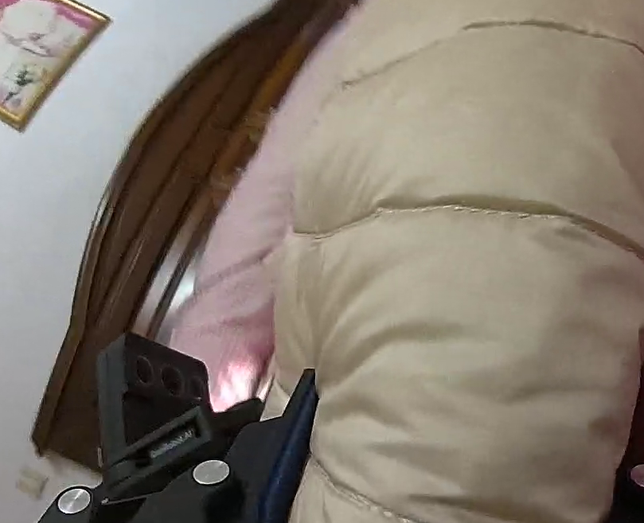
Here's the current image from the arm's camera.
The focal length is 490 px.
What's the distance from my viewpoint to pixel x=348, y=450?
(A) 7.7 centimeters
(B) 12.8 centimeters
A
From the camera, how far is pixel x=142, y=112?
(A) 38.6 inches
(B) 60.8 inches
B
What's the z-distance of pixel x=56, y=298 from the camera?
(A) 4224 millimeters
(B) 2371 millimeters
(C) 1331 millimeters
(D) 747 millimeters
C
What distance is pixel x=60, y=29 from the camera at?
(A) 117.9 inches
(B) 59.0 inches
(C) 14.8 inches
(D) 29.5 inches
B
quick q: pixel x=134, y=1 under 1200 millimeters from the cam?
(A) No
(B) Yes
A
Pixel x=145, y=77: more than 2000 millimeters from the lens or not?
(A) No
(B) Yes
A
